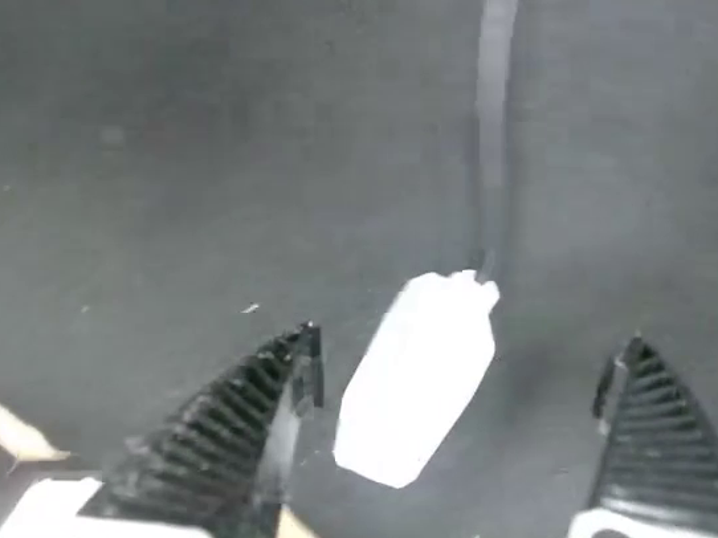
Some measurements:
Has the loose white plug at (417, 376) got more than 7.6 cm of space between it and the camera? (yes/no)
yes
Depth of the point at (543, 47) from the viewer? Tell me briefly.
Depth: 12.6 cm.
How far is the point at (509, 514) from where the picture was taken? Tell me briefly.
Depth: 19.0 cm.
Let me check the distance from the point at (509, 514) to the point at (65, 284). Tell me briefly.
roughly 14.6 cm
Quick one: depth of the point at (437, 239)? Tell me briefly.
About 14.7 cm from the camera.
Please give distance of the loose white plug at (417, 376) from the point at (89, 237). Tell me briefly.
Roughly 8.8 cm in a straight line.
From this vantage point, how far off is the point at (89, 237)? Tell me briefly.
Depth: 15.0 cm.
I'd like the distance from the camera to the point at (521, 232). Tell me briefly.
Looks like 14.5 cm.
